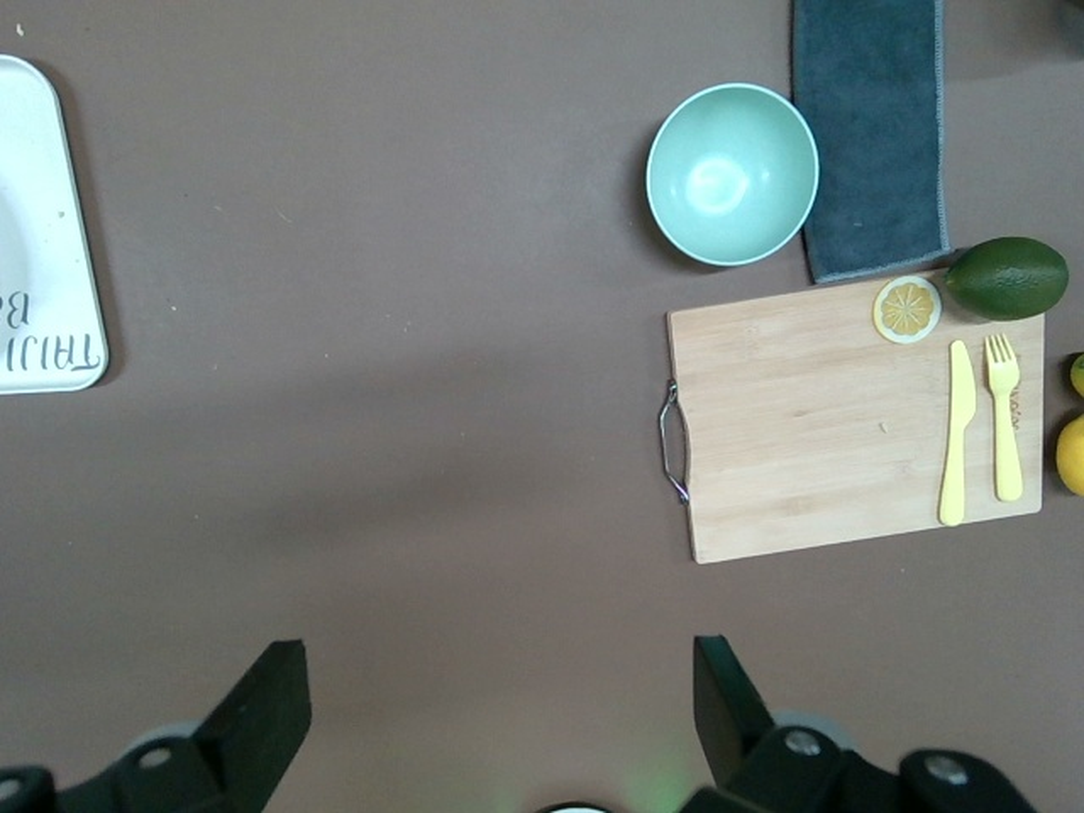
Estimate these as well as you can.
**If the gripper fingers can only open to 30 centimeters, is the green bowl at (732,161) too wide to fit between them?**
No.

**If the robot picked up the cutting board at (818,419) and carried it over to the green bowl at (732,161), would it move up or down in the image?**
Up.

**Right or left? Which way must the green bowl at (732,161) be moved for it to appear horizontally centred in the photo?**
Left.

